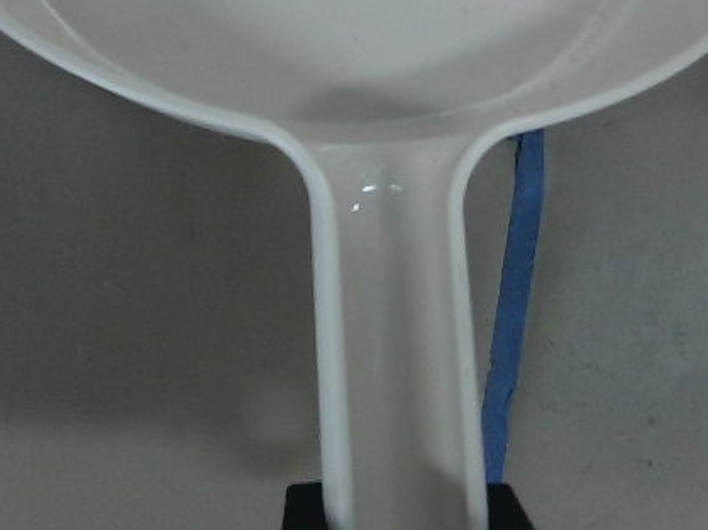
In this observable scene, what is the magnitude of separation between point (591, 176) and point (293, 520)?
159 millimetres

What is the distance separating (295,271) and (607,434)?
118 millimetres

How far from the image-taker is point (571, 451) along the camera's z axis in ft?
0.862

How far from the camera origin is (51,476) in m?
0.241

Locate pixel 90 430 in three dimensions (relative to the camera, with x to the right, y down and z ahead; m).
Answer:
(-0.081, 0.051, 0.241)

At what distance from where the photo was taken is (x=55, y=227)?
233 millimetres

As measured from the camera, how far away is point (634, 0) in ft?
0.691

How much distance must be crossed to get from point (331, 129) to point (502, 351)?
99 mm

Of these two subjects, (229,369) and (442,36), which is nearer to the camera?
(442,36)

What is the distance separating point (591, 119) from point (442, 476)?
150 mm

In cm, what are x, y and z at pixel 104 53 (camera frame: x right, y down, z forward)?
(-6.3, -5.3, 19.7)

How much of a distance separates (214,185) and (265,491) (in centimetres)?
9.9

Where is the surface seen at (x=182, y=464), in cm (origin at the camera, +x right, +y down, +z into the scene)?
(-5.4, 6.3, 24.6)

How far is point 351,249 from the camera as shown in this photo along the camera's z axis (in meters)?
0.152

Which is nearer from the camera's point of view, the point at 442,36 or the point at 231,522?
the point at 442,36

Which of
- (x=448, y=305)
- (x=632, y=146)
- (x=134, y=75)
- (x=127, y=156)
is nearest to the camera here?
(x=448, y=305)

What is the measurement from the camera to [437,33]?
21.7 cm

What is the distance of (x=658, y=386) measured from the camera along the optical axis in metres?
0.264

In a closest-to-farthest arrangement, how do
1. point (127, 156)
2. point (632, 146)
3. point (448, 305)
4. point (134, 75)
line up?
point (448, 305)
point (134, 75)
point (127, 156)
point (632, 146)

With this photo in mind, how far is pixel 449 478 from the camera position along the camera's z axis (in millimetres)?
141

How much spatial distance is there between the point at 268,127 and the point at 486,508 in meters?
0.083

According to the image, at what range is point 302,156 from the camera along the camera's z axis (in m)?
0.150

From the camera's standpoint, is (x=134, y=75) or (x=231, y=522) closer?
(x=134, y=75)
